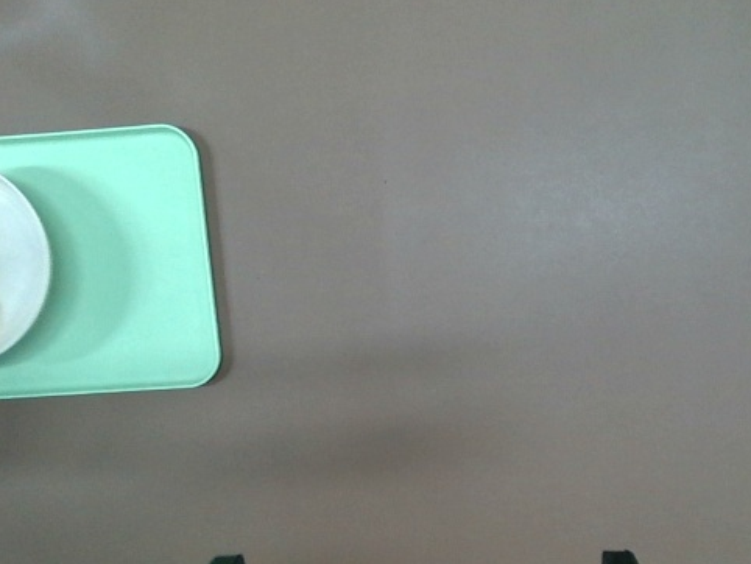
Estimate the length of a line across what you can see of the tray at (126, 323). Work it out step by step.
Real size ≈ 26.6 cm
Edge pixels: (76, 131), (92, 391)
Size in pixels = √((92 − 76)² + (391 − 131)²) = 260 px
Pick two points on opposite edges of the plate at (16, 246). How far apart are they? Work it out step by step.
Real size ≈ 17.1 cm
Edge pixels: (7, 179), (7, 349)
Size in pixels = 349 − 179 = 170 px
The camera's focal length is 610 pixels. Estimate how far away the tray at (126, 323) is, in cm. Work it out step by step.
Distance from the camera = focal length × real size / size in pixels = 610 × 26.6 / 260 = 62.4 cm
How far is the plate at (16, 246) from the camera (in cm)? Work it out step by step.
Distance from the camera = focal length × real size / size in pixels = 610 × 17.1 / 170 = 61.4 cm
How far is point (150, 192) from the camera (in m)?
0.61
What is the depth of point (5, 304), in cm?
61.9
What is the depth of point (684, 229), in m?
0.59
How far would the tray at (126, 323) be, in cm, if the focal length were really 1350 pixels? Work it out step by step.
Distance from the camera = focal length × real size / size in pixels = 1350 × 26.6 / 260 = 138.1 cm
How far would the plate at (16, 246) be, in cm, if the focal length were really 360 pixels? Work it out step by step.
Distance from the camera = focal length × real size / size in pixels = 360 × 17.1 / 170 = 36.2 cm
